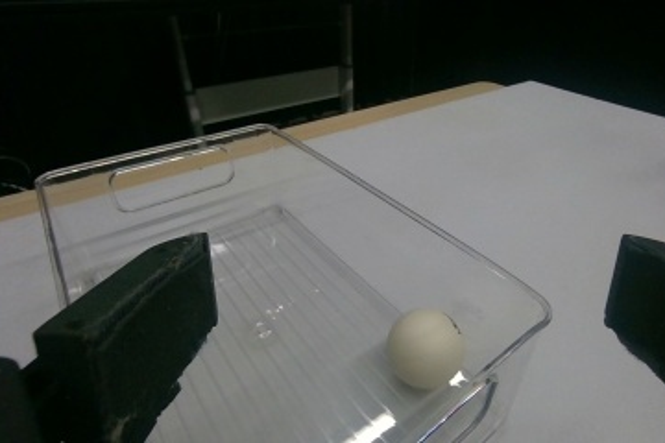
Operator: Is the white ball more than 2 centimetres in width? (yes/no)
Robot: Yes.
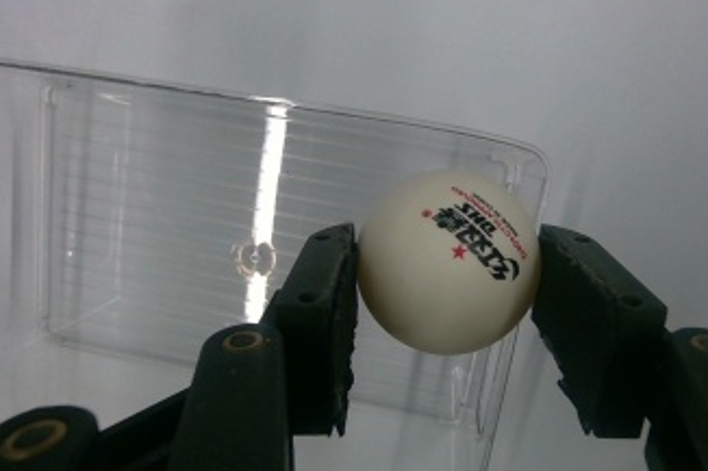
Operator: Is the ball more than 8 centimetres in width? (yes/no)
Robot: No.
